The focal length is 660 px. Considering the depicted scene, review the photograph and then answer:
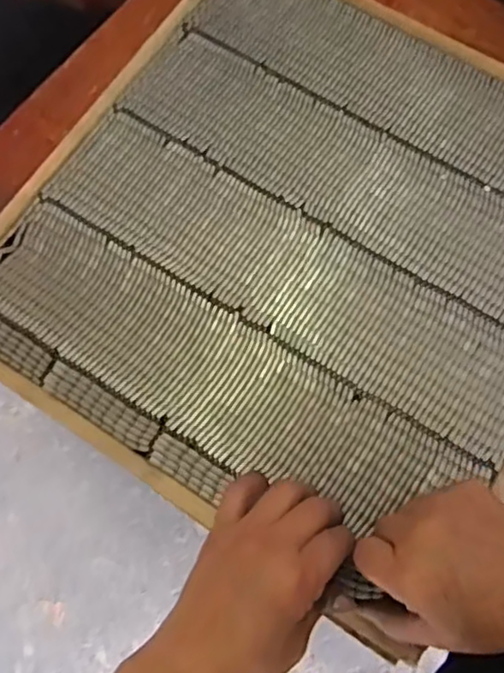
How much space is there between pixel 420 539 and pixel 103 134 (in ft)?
1.211

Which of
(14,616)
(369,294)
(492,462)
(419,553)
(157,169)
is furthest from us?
(14,616)

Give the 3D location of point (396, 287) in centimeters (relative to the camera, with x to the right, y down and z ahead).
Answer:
(10.2, -3.4, 44.6)

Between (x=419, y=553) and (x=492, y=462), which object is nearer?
(x=419, y=553)

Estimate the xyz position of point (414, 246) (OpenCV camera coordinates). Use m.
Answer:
(0.116, -0.064, 0.450)

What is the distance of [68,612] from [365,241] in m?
0.763

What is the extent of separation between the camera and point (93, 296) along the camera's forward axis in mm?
471

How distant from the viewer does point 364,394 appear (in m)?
0.428

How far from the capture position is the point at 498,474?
1.330ft

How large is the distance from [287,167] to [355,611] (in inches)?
11.96

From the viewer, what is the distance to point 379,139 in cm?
47.9

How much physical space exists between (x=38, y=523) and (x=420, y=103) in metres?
0.824

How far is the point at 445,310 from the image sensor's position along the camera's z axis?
43.7 centimetres

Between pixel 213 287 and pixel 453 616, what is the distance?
0.258 m

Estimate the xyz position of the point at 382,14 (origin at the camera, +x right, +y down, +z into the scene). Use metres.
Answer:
(0.106, -0.257, 0.508)

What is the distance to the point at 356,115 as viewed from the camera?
48.7 centimetres

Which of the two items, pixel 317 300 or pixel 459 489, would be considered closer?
pixel 459 489

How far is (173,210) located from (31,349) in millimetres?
138

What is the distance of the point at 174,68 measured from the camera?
0.513 meters

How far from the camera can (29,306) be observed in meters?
0.473

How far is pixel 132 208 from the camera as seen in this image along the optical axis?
0.487 m

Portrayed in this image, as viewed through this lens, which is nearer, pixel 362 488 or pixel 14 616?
pixel 362 488

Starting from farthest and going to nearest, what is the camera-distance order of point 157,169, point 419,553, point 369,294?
point 157,169 → point 369,294 → point 419,553
